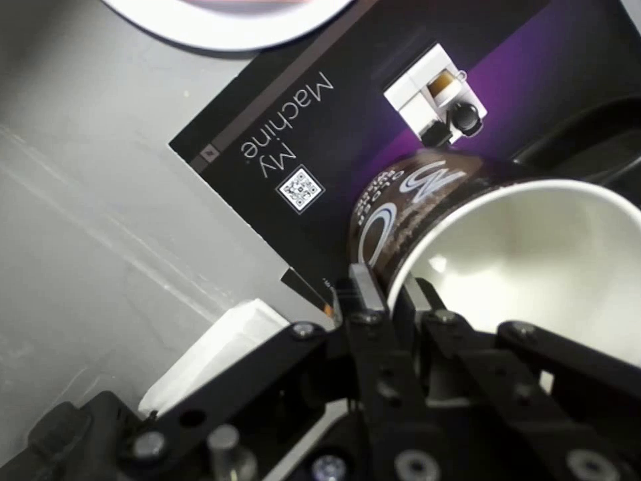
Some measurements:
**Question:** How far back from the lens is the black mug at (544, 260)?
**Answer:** 8.2 inches.

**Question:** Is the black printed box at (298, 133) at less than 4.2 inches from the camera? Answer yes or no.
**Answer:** No.

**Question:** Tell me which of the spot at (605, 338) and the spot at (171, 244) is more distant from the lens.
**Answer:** The spot at (171, 244).

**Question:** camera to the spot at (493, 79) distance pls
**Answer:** 9.4 inches.

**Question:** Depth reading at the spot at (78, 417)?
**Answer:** 8.9 inches.

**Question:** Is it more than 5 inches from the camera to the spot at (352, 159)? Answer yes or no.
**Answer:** Yes.

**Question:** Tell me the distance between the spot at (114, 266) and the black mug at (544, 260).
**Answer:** 8.2 inches.

